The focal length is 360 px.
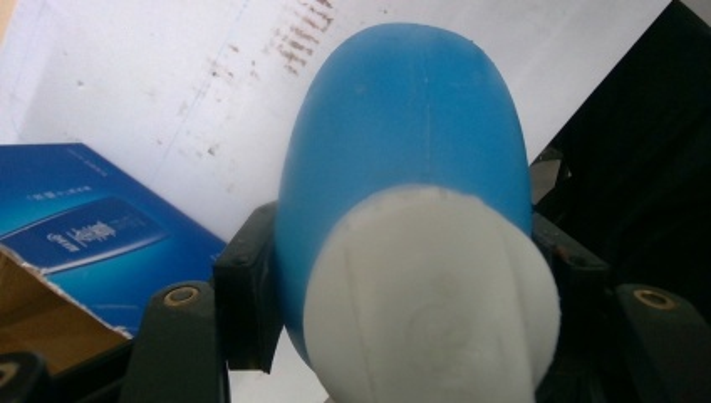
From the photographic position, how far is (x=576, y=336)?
0.074m

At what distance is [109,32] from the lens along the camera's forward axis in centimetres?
36.1

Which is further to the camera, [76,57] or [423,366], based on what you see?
[76,57]

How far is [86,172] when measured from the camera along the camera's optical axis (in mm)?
349

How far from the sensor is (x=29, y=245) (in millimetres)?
246

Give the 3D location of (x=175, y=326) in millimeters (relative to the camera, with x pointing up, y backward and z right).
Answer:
(-21, -61, -30)

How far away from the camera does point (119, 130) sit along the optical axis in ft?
1.248

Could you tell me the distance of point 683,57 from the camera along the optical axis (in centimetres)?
35.7

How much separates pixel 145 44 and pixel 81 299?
0.253 meters

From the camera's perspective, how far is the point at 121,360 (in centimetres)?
6.5

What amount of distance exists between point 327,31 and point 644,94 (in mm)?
327

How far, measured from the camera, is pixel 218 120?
36.3 centimetres

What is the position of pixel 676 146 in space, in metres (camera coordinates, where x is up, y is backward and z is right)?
(0.053, -0.348, 0.312)

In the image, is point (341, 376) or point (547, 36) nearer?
point (341, 376)

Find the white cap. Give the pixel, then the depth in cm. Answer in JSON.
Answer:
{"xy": [431, 294], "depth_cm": 5.2}

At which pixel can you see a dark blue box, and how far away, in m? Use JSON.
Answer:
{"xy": [91, 229], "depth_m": 0.293}

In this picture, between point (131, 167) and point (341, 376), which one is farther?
point (131, 167)

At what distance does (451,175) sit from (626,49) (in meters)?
0.341

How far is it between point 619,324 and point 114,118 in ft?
1.466
